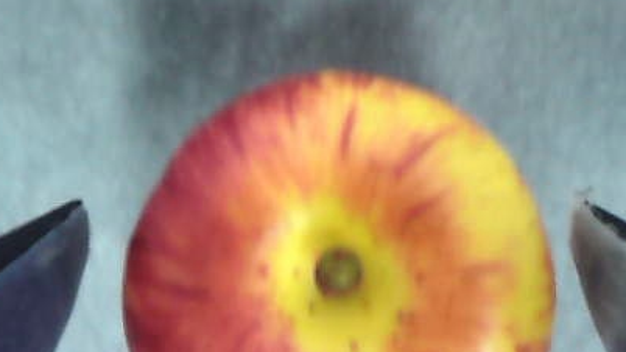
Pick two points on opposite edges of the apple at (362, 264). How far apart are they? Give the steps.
Real size ≈ 6.8 cm
Edge pixels: (126, 264), (550, 264)
Size in pixels = 550 − 126 = 424 px
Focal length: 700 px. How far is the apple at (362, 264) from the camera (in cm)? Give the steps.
Distance = focal length × real size / size in pixels = 700 × 6.8 / 424 = 11.2 cm
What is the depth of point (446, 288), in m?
0.106
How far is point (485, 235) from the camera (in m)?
0.108
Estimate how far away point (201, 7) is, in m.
0.171
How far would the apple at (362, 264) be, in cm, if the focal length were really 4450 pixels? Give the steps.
Distance = focal length × real size / size in pixels = 4450 × 6.8 / 424 = 71.4 cm
